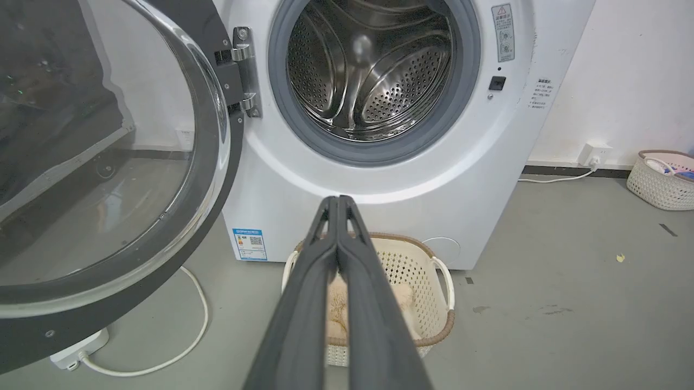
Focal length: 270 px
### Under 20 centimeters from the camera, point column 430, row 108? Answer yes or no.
no

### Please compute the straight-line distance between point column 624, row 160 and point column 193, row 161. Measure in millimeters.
approximately 1570 millimeters

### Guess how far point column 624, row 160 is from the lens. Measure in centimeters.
approximately 107.2 centimeters

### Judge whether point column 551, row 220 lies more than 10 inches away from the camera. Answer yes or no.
yes

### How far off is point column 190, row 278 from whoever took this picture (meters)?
approximately 0.662 meters

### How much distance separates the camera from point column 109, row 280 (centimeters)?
approximately 24.1 centimeters

